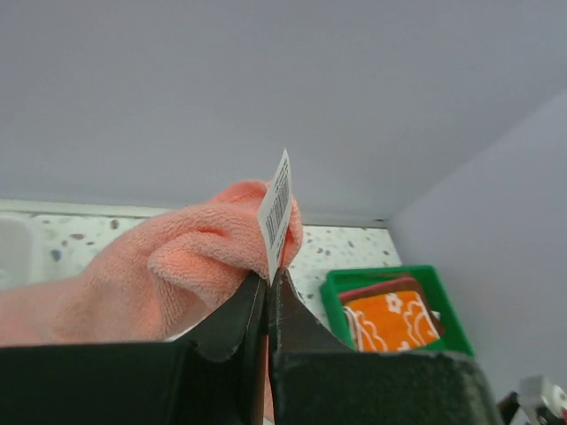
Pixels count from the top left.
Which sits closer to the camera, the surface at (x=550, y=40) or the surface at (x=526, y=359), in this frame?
the surface at (x=550, y=40)
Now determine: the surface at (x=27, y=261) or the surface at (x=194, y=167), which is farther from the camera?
the surface at (x=194, y=167)
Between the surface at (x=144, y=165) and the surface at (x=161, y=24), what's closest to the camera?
the surface at (x=161, y=24)
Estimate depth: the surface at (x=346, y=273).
74.6 cm
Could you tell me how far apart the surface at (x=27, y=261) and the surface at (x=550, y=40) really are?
83.9 cm
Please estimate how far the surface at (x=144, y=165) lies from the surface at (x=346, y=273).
45.4 cm
